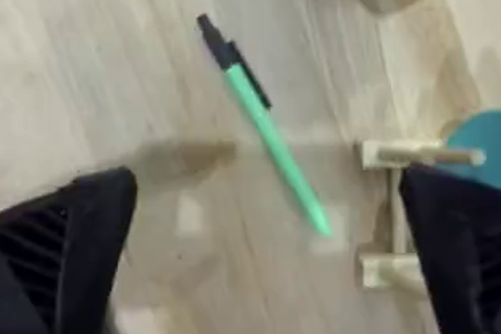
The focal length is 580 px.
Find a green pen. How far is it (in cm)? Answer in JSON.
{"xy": [245, 86], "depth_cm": 32.6}
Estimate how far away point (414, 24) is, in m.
0.351
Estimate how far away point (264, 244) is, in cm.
33.6
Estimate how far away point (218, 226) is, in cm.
33.2
